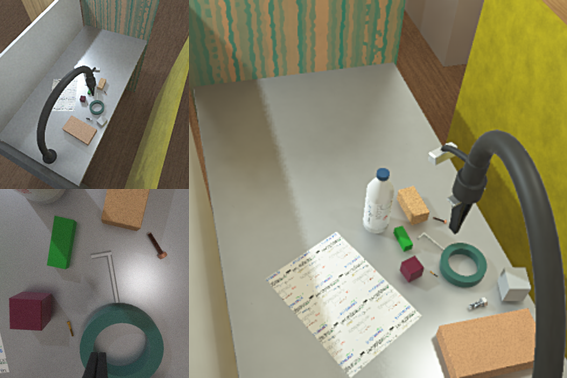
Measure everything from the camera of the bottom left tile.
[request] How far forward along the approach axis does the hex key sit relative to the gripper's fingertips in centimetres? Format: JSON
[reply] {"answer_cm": 11.8}
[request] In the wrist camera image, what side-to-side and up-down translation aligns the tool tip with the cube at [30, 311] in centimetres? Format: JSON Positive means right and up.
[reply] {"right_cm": -8.7, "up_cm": 1.7}
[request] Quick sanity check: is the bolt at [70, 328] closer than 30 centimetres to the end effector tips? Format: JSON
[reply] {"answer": true}
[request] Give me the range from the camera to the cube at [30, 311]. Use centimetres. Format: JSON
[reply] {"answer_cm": 23.4}
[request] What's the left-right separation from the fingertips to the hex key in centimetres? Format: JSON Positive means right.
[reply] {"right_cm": 0.9}
